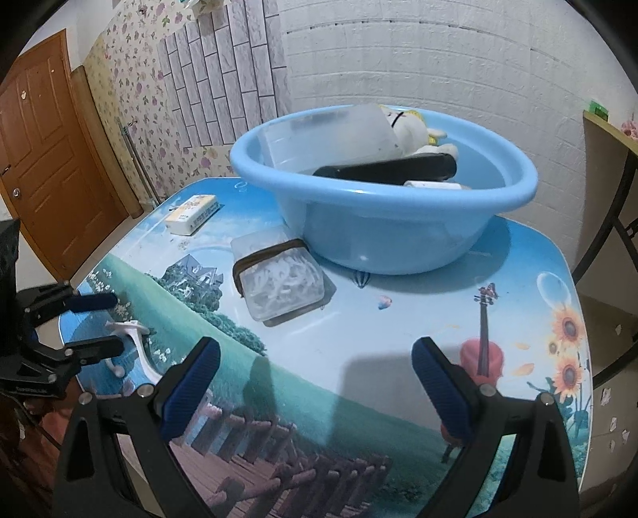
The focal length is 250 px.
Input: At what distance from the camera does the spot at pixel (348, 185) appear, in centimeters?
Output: 9.7
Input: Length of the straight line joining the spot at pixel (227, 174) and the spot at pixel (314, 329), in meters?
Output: 1.044
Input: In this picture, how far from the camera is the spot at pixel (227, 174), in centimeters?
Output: 100.2
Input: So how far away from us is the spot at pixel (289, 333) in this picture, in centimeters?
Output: 16.1
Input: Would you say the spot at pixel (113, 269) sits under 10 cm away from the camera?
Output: no
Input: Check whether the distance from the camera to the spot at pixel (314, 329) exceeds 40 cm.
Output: no
